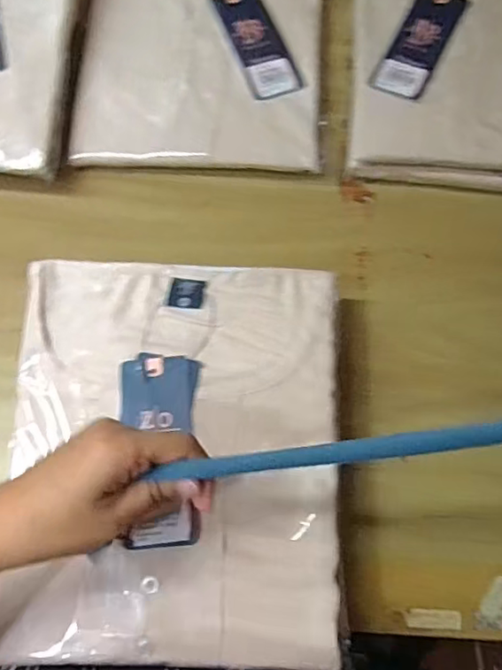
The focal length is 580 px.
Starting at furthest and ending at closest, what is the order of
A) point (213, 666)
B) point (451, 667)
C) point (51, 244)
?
point (451, 667)
point (51, 244)
point (213, 666)

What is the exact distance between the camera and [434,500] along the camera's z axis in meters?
0.420

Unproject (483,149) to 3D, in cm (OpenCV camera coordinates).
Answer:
(18.3, -14.5, 47.3)

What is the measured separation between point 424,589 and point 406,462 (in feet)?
0.293

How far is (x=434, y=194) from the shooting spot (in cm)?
49.6

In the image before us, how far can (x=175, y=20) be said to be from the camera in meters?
0.533

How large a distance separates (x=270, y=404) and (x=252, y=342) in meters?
0.045

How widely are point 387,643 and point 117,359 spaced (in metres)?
1.036

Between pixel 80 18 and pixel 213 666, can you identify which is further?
pixel 80 18

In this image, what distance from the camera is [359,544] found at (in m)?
0.407

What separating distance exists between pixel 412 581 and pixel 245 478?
155mm

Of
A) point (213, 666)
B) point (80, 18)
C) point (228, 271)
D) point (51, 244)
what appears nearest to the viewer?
point (213, 666)

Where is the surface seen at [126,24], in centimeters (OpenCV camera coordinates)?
(-11.2, -27.4, 52.9)

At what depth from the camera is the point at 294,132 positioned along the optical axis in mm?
497

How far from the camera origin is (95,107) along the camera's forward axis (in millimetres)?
499

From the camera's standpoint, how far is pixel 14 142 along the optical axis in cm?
45.6

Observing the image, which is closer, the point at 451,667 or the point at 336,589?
the point at 336,589

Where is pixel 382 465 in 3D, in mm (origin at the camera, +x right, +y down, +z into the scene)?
(97, 97, 424)

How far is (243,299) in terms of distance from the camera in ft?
1.319

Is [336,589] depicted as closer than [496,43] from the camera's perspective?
Yes

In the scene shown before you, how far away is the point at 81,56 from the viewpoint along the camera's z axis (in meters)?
0.519

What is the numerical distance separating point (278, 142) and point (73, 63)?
193 mm

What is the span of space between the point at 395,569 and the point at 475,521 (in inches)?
2.75
